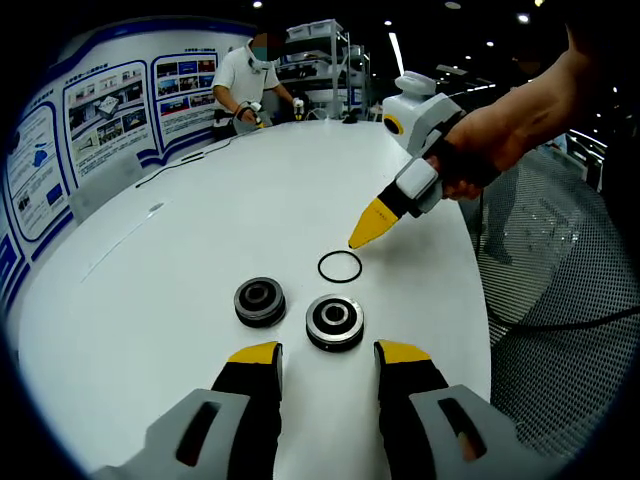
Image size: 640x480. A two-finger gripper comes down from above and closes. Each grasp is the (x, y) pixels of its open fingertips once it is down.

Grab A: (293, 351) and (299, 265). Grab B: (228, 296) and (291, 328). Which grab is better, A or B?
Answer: B

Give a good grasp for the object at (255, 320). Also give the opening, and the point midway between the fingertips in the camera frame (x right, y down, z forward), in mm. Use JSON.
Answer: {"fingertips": [[226, 320], [294, 291]], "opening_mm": 66, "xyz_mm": [-55, 52, 171]}

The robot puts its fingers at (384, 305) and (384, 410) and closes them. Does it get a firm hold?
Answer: No

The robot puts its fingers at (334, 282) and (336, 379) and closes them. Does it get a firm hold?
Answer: Yes

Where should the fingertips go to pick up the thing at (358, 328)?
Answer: [[293, 325], [375, 323]]

